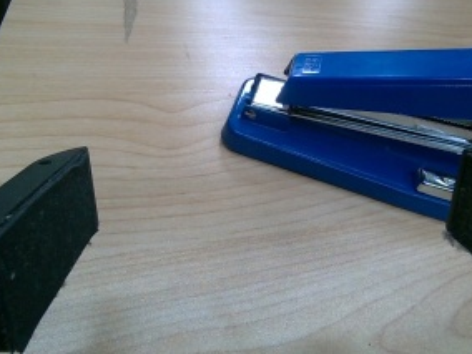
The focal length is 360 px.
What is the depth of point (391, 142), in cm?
16.4
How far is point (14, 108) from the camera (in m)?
0.163
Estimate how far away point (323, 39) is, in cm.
24.9
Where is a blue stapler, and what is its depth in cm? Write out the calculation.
Pixel: (369, 122)
Edges: (404, 50), (404, 206)
Apparent span = 206 - 50 = 156 px
True span ≈ 6.5 cm
Depth = focal length × true span / apparent span = 360 × 6.5 / 156 = 15.0 cm
